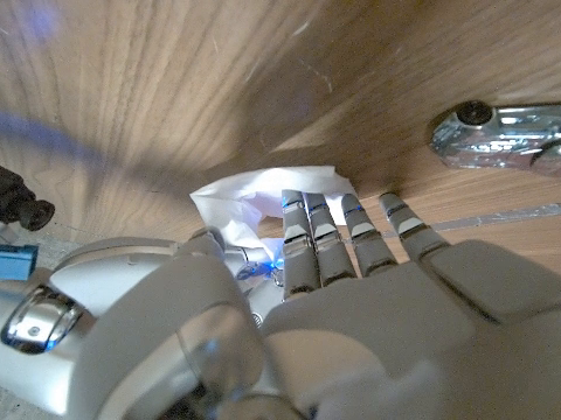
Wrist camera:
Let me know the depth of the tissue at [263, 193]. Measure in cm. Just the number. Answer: 17.4
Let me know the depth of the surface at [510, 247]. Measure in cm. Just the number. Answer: 20.7
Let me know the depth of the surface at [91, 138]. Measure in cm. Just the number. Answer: 18.9
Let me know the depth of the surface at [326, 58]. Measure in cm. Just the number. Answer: 10.1
